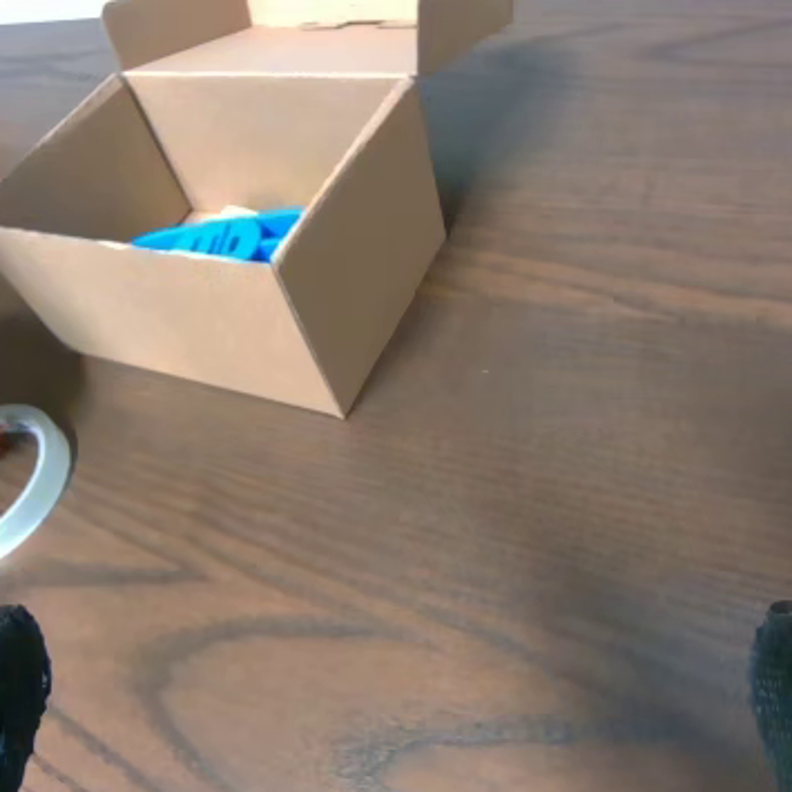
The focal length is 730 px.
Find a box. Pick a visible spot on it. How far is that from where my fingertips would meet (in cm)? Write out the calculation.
Where the fingertips would meet: pixel (391, 664), depth: about 9.5 cm
Box: pixel (257, 112), depth: about 39.8 cm
Forward = object depth - fingertip depth = 39.8 - 9.5 = 30.3 cm
Right of the fingertips: about -7.4 cm
Down from the fingertips: about -19.2 cm
Distance = sqrt(forward^2 + right^2 + down^2) = sqrt(30.3^2 + (-7.4)^2 + (-19.2)^2) = 36.6 cm
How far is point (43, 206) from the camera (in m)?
0.39
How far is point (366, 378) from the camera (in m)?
0.36
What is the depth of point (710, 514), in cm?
27.9
